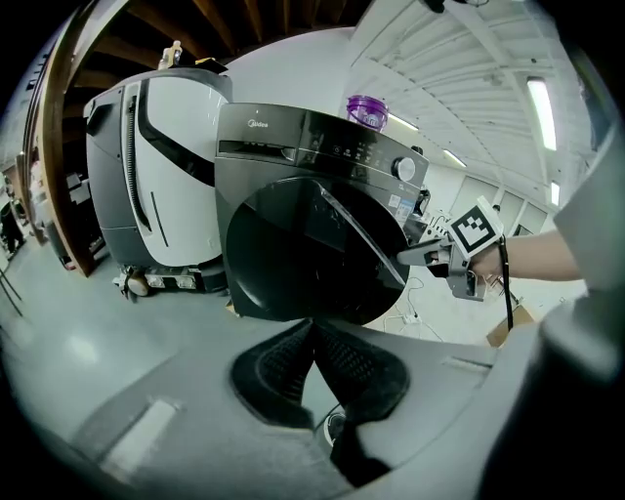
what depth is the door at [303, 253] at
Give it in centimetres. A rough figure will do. 40 centimetres
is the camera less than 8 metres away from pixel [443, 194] yes
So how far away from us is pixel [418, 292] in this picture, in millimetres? 1600 millimetres
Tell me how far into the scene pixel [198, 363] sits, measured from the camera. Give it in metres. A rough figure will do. 0.45 metres
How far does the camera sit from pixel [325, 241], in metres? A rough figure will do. 0.37 metres
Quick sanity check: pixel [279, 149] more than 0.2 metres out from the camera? yes
